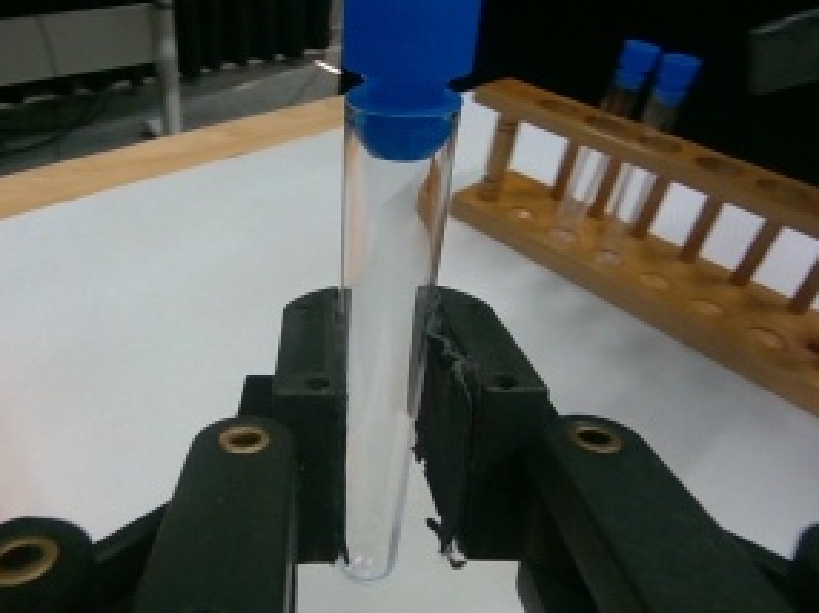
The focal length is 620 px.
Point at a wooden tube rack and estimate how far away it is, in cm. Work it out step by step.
Location: (811, 356)
Opposite edges: (652, 322), (715, 153)
Apparent size = √((715 - 652)² + (322 - 153)²) = 180 px
True size ≈ 9.0 cm
Depth = focal length · true size / apparent size = 620 · 9.0 / 180 = 31.0 cm
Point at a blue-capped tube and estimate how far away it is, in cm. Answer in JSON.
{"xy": [410, 12], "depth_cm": 5.6}
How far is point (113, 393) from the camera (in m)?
0.276
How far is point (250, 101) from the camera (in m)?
2.174
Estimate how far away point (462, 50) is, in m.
0.060
